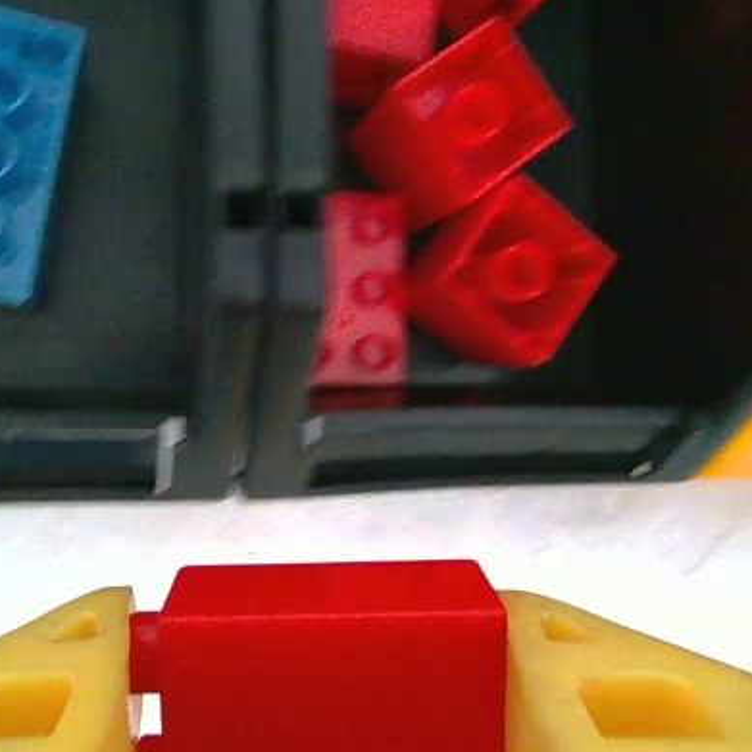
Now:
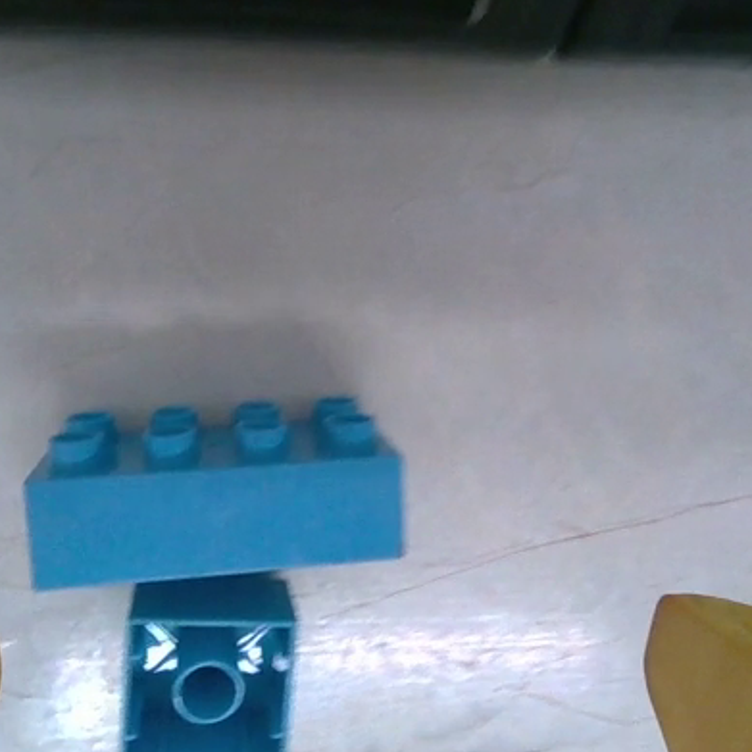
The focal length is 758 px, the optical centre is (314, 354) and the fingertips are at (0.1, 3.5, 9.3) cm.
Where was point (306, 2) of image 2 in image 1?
[35, 485]
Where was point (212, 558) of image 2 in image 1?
out of view
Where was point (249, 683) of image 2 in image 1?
out of view
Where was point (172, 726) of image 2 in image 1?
out of view
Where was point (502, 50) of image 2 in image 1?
[191, 500]
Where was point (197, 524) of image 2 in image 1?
out of view
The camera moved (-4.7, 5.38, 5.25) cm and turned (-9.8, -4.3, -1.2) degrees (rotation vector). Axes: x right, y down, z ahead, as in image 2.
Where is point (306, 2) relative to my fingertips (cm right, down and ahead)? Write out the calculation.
In image 1: (35, 485)
Lens distortion: small
Corrected for the turn = (35, 485) rotated by (9.8, 4.3, 1.2) degrees = (100, 347)
Shift in y = 347 - 2 = 345 px
Pixels from centre = 347 - 354 = -7 px
Depth = (focal length × move down - pixels from centre × move ahead) / shift = (758 × 5.38 - (-7) × 5.25) / 345 = (4078.04 - (-36.75)) / 345 = 4114.79 / 345 = 11.9 cm
Right of the camera = (x - centre x) × depth / focal length = (306 - 314) × 11.9 / 758 = -0.1 cm
Down from the camera = (y - centre y) × depth / focal length = (2 - 354) × 11.9 / 758 = -5.5 cm
From the fingertips = (right, down, depth) - fingertips = (-0.1, -5.5, 11.9) - (0.1, 3.5, 9.3) = (-0.2, -9.0, 2.6) cm
If I closed now, would that point be between the fingertips? no
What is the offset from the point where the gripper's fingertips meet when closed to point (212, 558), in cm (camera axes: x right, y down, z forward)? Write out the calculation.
In image 1: out of view, so can't triangulate
Depth by eye ≈ 12.8 cm
Right of the camera = (x - centre x) × depth / focal length = (212 - 314) × 12.8 / 758 = -1.7 cm
Down from the camera = (y - centre y) × depth / focal length = (558 - 354) × 12.8 / 758 = 3.4 cm
From the fingertips = (right, down, depth) - fingertips = (-1.7, 3.4, 12.8) - (0.1, 3.5, 9.3) = (-1.8, -0.1, 3.5) cm
If I closed now, would that point be between the fingertips? no
